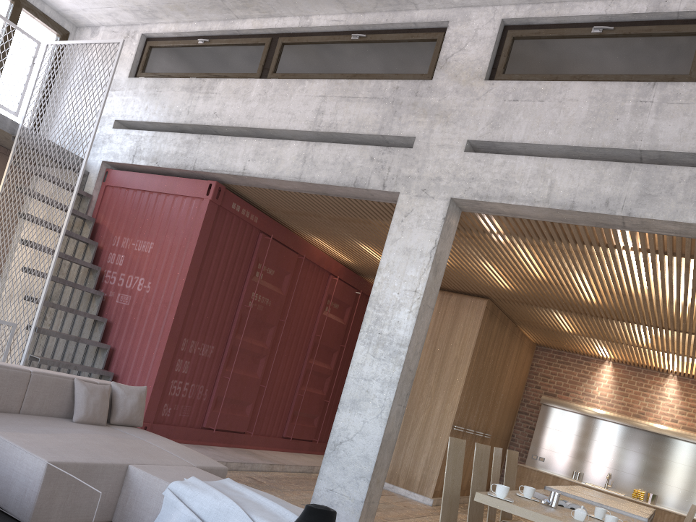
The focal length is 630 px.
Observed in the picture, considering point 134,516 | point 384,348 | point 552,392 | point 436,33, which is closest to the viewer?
point 134,516

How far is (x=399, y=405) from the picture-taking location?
571cm

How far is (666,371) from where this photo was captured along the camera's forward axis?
38.3ft

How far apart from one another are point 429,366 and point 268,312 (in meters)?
2.70

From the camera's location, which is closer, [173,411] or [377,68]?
[377,68]

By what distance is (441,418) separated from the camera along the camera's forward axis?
9.30m

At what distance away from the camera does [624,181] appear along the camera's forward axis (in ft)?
17.3

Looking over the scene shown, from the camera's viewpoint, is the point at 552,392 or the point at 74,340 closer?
the point at 74,340

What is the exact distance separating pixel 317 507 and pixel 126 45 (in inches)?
289

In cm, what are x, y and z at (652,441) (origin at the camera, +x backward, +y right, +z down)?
(-1103, 547, 321)

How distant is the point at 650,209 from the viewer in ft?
16.7

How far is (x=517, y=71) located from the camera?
616 cm

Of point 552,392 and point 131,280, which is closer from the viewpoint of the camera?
point 131,280

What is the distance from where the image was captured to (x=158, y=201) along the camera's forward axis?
791cm

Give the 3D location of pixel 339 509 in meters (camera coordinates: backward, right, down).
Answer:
(-5.48, -0.08, 2.23)

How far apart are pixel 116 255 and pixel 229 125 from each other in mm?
2161

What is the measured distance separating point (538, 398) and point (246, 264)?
287 inches

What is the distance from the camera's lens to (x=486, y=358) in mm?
10092

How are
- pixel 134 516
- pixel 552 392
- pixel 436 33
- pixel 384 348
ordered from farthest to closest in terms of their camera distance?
1. pixel 552 392
2. pixel 436 33
3. pixel 384 348
4. pixel 134 516

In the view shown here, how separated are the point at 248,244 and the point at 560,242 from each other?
3862 mm

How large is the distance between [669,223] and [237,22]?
5400 mm

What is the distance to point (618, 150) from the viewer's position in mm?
5409

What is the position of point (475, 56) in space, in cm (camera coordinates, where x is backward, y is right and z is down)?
(-629, 119, -188)
